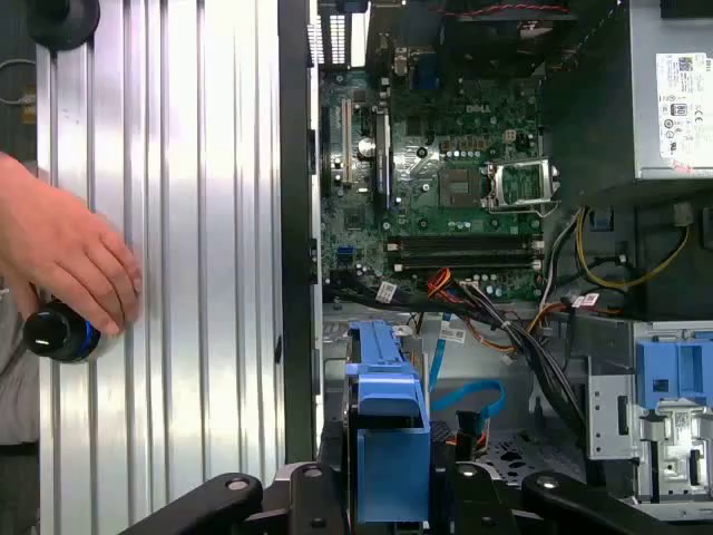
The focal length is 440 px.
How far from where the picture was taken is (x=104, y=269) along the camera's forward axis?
43.0 centimetres

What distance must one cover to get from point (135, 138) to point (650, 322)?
510 millimetres

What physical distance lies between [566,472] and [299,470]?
1.169 feet

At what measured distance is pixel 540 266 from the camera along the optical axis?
45.4cm

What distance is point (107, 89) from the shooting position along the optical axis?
475 mm

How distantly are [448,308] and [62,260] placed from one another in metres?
0.360

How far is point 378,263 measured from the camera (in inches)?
17.98

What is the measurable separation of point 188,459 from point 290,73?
40.0 cm

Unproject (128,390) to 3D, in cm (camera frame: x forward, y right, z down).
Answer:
(47.0, -24.1, 12.7)

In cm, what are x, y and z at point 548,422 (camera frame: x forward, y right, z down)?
(46.1, 20.5, 15.8)

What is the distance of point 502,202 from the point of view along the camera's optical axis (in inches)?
17.85

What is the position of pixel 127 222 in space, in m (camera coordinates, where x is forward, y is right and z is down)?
(0.473, -0.244, -0.054)

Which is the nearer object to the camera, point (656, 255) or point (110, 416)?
point (656, 255)

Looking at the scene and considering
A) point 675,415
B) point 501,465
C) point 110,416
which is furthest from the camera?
point 110,416

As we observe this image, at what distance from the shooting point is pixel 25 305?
1.404ft

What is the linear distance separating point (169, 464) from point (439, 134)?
45.2 centimetres

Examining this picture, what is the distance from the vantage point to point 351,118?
45.2 centimetres

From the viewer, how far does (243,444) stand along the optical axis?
0.471 m

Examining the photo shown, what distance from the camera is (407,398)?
0.128 metres

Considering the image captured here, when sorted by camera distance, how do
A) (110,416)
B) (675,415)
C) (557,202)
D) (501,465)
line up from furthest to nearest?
1. (110,416)
2. (557,202)
3. (501,465)
4. (675,415)

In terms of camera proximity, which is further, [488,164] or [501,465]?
[488,164]

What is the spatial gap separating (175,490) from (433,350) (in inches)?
12.36

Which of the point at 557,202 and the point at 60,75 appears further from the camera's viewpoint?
the point at 60,75
